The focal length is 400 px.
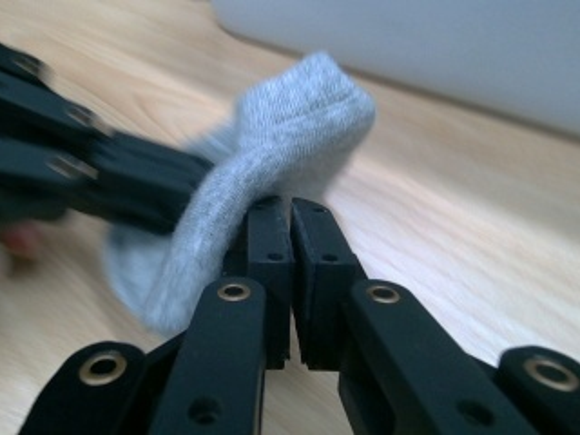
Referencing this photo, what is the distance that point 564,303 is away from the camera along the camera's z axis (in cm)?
12.0

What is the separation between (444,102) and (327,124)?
0.101 meters

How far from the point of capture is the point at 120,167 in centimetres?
10.5

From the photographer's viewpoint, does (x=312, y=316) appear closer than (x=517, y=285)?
Yes

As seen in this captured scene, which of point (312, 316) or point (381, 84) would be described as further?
point (381, 84)

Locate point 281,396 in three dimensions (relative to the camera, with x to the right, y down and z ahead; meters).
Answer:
(-0.002, 0.050, 0.110)

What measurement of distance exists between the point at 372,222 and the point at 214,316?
0.294 feet

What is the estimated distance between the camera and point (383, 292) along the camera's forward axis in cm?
7.3

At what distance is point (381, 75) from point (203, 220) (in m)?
0.122

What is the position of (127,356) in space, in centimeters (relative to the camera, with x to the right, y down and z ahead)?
(-2.4, 2.1, 5.7)

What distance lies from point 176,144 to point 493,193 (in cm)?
12.6

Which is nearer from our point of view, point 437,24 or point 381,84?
point 437,24

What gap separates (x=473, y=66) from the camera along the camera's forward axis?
151mm

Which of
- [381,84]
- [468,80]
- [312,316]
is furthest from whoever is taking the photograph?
[381,84]

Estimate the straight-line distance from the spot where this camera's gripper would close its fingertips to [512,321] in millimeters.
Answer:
69

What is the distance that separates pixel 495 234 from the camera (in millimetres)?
135

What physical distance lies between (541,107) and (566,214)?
4.0cm

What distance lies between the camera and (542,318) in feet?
0.389

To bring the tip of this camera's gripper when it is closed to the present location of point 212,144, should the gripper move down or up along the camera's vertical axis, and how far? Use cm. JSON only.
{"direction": "up", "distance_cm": 2.8}

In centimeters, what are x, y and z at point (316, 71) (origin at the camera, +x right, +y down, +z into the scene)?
(0.6, -3.4, 9.2)

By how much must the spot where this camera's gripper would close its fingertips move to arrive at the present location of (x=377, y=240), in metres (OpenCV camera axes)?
(0.031, 0.001, 0.024)

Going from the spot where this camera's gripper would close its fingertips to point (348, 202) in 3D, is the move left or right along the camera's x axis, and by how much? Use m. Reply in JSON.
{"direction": "right", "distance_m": 0.023}

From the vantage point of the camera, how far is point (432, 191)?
14.6 cm

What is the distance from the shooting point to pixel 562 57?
0.437ft

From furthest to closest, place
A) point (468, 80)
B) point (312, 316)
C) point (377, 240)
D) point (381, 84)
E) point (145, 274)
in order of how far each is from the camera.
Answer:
point (381, 84) → point (468, 80) → point (377, 240) → point (145, 274) → point (312, 316)

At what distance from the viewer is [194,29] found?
224mm
